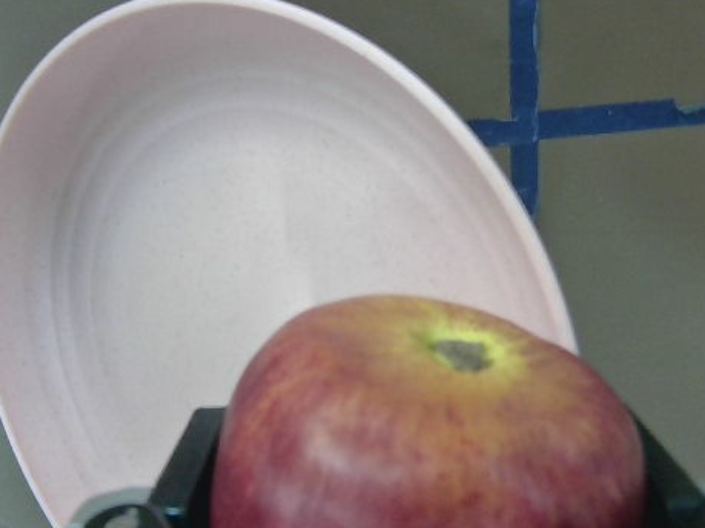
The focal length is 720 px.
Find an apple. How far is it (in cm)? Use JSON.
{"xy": [427, 468], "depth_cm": 10.4}
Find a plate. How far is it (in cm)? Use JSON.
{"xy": [215, 163], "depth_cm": 23.6}
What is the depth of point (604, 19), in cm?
24.1
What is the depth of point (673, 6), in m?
0.242
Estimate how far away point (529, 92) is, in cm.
24.6
